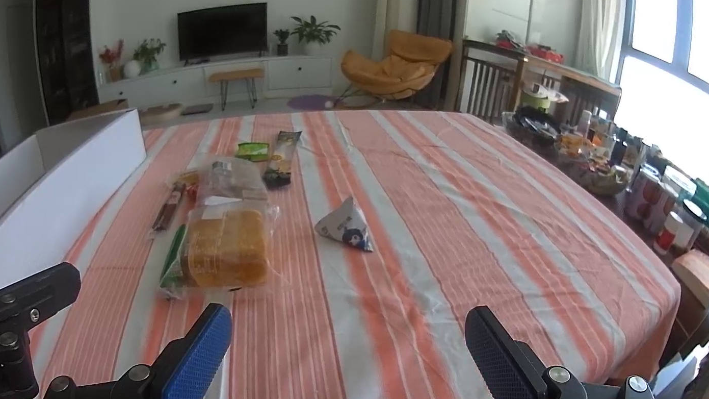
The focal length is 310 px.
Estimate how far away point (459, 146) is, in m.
0.606
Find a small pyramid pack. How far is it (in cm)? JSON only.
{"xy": [344, 226], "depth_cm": 32.7}
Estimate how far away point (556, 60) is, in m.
2.159
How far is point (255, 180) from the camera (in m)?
0.390
